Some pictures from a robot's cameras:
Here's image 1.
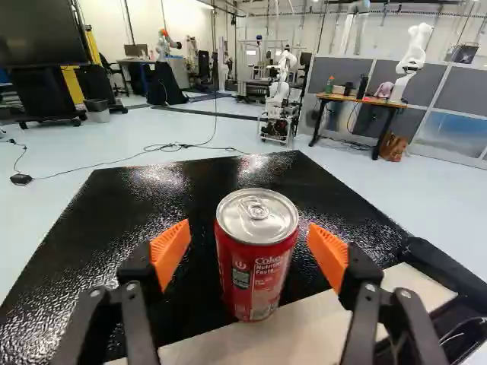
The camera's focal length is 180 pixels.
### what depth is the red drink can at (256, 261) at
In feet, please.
0.4 feet

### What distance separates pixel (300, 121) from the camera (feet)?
11.0 feet

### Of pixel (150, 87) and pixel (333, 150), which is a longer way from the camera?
pixel (150, 87)

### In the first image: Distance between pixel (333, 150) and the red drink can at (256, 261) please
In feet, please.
10.1 feet

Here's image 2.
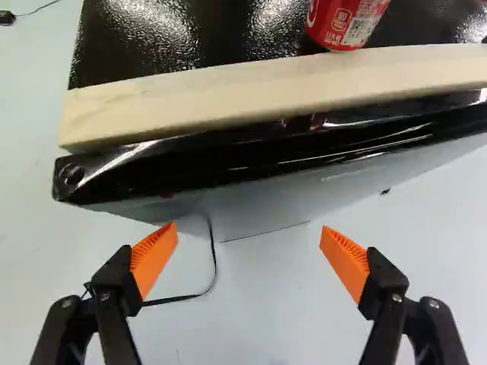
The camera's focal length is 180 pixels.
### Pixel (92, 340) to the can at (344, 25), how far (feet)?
3.8 feet

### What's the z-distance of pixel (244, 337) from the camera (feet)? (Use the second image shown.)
2.5 feet

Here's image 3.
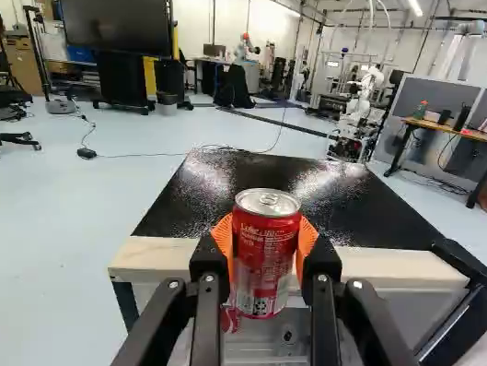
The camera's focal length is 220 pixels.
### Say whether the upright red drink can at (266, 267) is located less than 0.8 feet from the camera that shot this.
yes

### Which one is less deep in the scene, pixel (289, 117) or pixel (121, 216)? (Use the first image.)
pixel (121, 216)

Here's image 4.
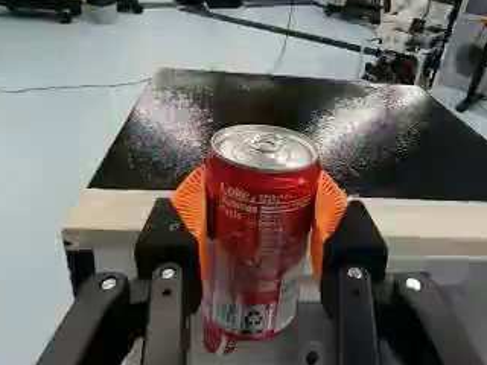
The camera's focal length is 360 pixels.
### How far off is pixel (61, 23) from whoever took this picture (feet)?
12.6 feet

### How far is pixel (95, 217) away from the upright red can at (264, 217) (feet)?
0.7 feet

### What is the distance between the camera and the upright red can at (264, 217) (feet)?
0.5 feet

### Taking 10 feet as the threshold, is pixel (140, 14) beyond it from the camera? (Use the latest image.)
yes

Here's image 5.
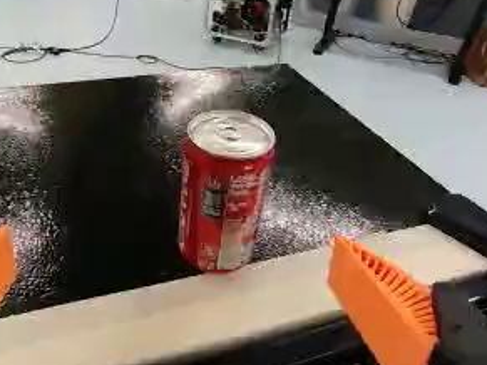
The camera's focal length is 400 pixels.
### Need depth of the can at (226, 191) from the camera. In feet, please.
0.8 feet

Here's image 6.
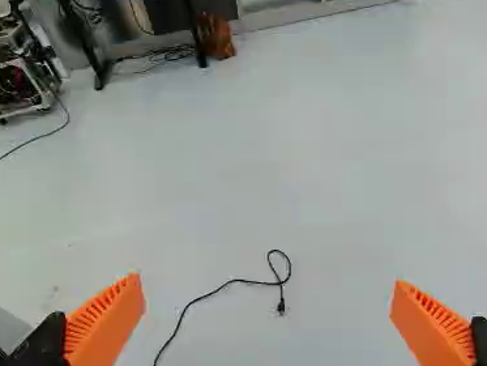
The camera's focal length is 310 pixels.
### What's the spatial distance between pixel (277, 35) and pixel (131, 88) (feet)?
4.9 feet

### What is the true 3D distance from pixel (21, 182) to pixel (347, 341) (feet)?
6.6 feet

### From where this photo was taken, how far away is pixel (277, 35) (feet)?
10.5 feet

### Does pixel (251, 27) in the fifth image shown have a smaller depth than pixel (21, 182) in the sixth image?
no

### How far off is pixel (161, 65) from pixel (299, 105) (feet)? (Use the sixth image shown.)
5.0 feet

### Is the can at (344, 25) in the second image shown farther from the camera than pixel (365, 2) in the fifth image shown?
no

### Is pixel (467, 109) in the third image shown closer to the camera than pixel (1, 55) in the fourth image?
yes

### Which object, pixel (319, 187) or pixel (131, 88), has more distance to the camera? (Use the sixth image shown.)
pixel (131, 88)

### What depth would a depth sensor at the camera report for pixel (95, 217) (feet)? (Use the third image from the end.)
1.0 feet

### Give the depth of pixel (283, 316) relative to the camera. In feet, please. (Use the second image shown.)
2.6 feet

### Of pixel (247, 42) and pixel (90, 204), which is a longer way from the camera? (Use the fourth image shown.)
pixel (247, 42)

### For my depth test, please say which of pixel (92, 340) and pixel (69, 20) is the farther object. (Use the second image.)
pixel (69, 20)

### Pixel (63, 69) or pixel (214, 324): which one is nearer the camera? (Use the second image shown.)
pixel (214, 324)

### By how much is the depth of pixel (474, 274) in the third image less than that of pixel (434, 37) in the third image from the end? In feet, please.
8.1 feet

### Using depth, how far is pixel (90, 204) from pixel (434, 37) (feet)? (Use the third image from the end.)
10.3 feet

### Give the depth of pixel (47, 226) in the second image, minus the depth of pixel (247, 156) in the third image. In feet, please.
0.8 feet

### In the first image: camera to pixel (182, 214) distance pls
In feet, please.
0.9 feet

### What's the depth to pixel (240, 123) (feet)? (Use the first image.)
12.3 feet

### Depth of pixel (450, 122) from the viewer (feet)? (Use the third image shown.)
7.7 feet

